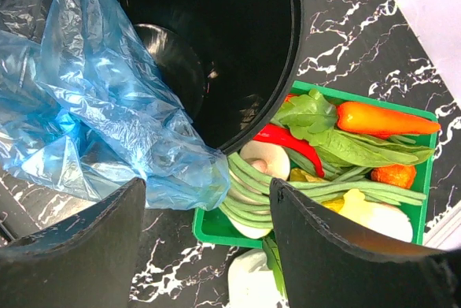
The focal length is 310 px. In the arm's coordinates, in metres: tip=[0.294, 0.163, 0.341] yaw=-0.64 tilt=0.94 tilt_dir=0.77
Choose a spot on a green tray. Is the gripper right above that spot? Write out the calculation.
Green tray: pixel (213, 228)
Spot straight below the gripper: (193, 179)
Gap right in the picture ≈ 0.064 m
Gap up in the picture ≈ -0.084 m
Picture right, in the arm's axes = (cos(yaw), sin(yaw)) = (cos(-0.64), sin(-0.64)) = (0.802, -0.597)
Picture up, in the arm's axes = (-sin(yaw), cos(yaw)) = (0.597, 0.802)
Move = gap right * picture right + gap up * picture up = 0.064 * (0.802, -0.597) + (-0.084) * (0.597, 0.802) = (0.001, -0.106) m
New position = tip + move = (0.294, 0.163) + (0.001, -0.106) = (0.295, 0.057) m
Distance to move = sqrt(0.001^2 + (-0.106)^2) = 0.106 m
Lined up (within 0.02 m)? 0.106 >= 0.02, so no
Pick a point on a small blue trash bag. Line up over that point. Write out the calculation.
Small blue trash bag: pixel (64, 98)
Spot straight below the gripper: (193, 179)
Gap right in the picture ≈ -0.075 m
Gap up in the picture ≈ 0.047 m
Picture right, in the arm's axes = (cos(yaw), sin(yaw)) = (cos(-0.64), sin(-0.64)) = (0.802, -0.597)
Picture up, in the arm's axes = (-sin(yaw), cos(yaw)) = (0.597, 0.802)
Move = gap right * picture right + gap up * picture up = -0.075 * (0.802, -0.597) + 0.047 * (0.597, 0.802) = (-0.032, 0.082) m
New position = tip + move = (0.294, 0.163) + (-0.032, 0.082) = (0.262, 0.245) m
Distance to move = sqrt((-0.032)^2 + 0.082^2) = 0.088 m
Lined up before the move (within 0.02 m)? 0.088 >= 0.02, so no
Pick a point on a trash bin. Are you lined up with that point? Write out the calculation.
Trash bin: pixel (215, 17)
Spot straight below the gripper: (193, 179)
Gap right in the picture ≈ 0.047 m
Gap up in the picture ≈ 0.181 m
Picture right, in the arm's axes = (cos(yaw), sin(yaw)) = (cos(-0.64), sin(-0.64)) = (0.802, -0.597)
Picture up, in the arm's axes = (-sin(yaw), cos(yaw)) = (0.597, 0.802)
Move = gap right * picture right + gap up * picture up = 0.047 * (0.802, -0.597) + 0.181 * (0.597, 0.802) = (0.146, 0.117) m
New position = tip + move = (0.294, 0.163) + (0.146, 0.117) = (0.440, 0.280) m
Distance to move = sqrt(0.146^2 + 0.117^2) = 0.187 m
Lined up (within 0.02 m)? 0.187 >= 0.02, so no
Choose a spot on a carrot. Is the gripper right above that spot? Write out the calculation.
Carrot: pixel (359, 117)
Spot straight below the gripper: (193, 179)
Gap right in the picture ≈ 0.274 m
Gap up in the picture ≈ 0.074 m
Picture right, in the arm's axes = (cos(yaw), sin(yaw)) = (cos(-0.64), sin(-0.64)) = (0.802, -0.597)
Picture up, in the arm's axes = (-sin(yaw), cos(yaw)) = (0.597, 0.802)
Move = gap right * picture right + gap up * picture up = 0.274 * (0.802, -0.597) + 0.074 * (0.597, 0.802) = (0.264, -0.104) m
New position = tip + move = (0.294, 0.163) + (0.264, -0.104) = (0.558, 0.059) m
Distance to move = sqrt(0.264^2 + (-0.104)^2) = 0.284 m
Lined up (within 0.02 m)? 0.284 >= 0.02, so no
